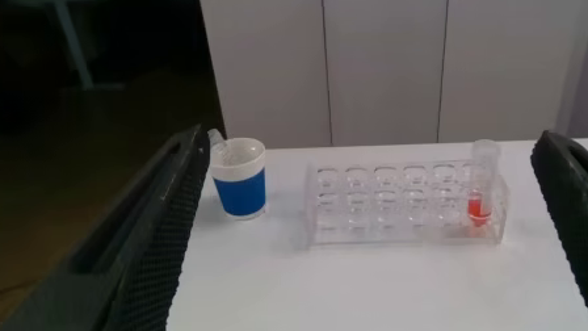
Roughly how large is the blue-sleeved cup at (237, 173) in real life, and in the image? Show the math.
Physical size ≈ 10.9 cm
Edges: (236, 138), (239, 218)
Apparent size = √((239 - 236)² + (218 - 138)²) = 80 px
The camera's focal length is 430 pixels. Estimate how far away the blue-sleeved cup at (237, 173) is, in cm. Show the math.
Distance = focal length × physical size / apparent size = 430 × 10.9 / 80 = 58.6 cm
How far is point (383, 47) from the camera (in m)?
1.429
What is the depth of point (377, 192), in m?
0.505
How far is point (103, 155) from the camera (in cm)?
240.5
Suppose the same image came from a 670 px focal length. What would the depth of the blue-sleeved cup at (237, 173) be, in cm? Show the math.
Distance = focal length × physical size / apparent size = 670 × 10.9 / 80 = 91.3 cm
